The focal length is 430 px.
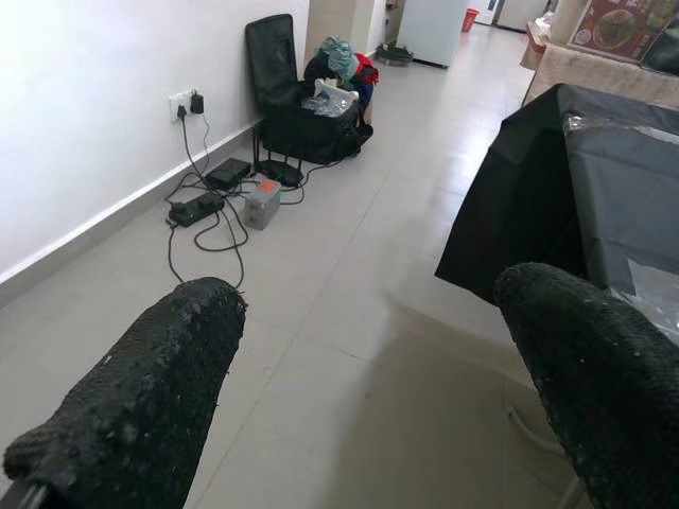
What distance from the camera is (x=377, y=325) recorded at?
44.79 inches

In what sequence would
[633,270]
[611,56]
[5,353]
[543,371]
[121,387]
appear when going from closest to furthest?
1. [121,387]
2. [543,371]
3. [633,270]
4. [5,353]
5. [611,56]

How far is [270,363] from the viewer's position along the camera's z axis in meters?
0.98

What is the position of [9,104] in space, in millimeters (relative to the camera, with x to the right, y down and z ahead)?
(-671, -306, 853)

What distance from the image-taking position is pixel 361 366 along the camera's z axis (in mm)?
1022

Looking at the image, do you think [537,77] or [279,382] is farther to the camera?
[537,77]

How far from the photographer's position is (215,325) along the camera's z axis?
87 mm

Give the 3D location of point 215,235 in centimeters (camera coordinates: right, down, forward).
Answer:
(-39.7, -6.5, 131.4)

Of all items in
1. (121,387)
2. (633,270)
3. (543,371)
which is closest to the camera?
(121,387)

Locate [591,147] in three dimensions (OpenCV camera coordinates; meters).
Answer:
(0.336, -0.150, 0.586)

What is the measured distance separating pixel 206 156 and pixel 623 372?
5.465 ft

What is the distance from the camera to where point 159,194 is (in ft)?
4.58

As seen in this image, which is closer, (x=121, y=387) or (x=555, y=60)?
(x=121, y=387)

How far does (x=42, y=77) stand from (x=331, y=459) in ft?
3.25

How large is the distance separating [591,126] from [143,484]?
0.73 m

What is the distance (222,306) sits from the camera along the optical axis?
0.09 m

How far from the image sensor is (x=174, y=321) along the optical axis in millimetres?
75

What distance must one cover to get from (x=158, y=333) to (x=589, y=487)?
75 millimetres

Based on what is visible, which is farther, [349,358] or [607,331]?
[349,358]

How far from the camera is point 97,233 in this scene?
1182 mm

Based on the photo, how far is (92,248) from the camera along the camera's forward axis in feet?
3.87

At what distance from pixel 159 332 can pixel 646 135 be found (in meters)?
0.75

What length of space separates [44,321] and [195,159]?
0.77 m
